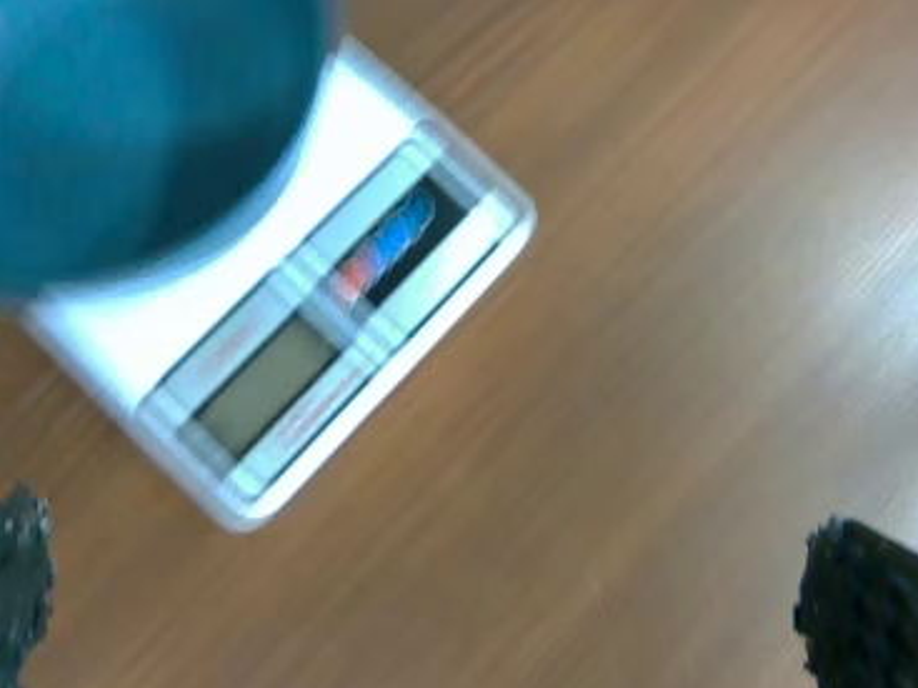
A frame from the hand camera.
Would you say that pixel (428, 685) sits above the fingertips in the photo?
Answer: No.
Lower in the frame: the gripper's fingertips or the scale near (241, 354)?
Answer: The gripper's fingertips are lower in the frame.
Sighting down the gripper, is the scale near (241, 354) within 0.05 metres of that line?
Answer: No
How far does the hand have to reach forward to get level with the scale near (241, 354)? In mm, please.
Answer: Roughly 183 millimetres ahead of the tips.
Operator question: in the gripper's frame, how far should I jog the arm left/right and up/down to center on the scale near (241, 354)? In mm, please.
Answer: It's 72 millimetres left and 87 millimetres down in the gripper's frame.
